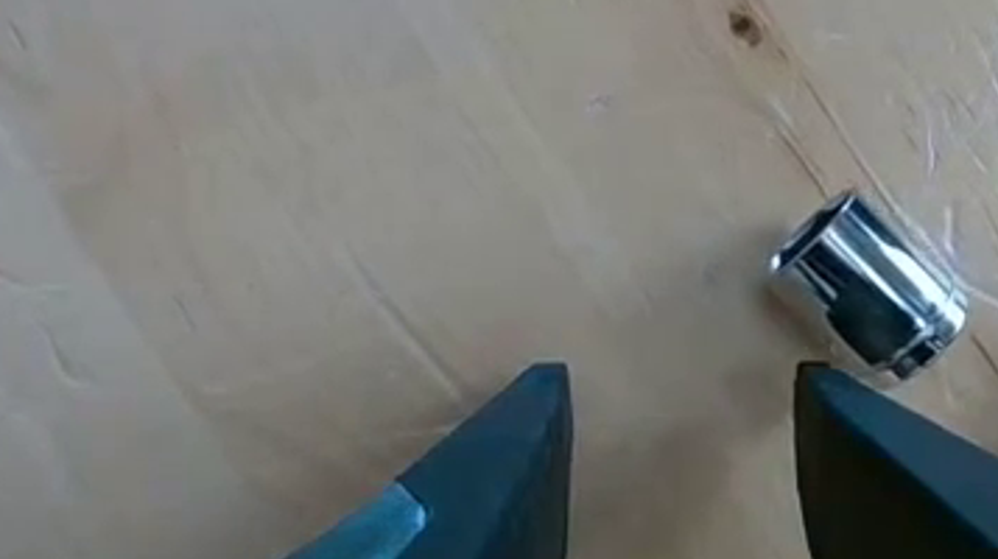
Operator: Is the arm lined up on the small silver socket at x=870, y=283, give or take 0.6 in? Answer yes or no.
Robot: No
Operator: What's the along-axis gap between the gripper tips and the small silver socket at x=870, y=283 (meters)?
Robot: 0.010 m forward.
